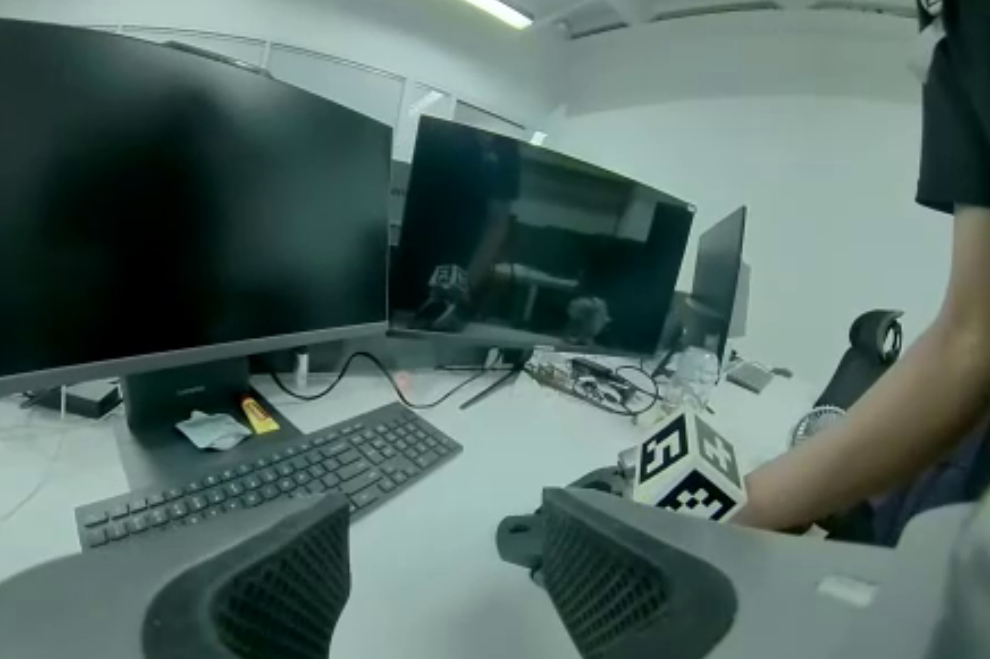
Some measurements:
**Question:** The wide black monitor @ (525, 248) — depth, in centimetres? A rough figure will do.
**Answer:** 59 centimetres.

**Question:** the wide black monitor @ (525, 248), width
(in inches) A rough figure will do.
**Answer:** 14 inches.

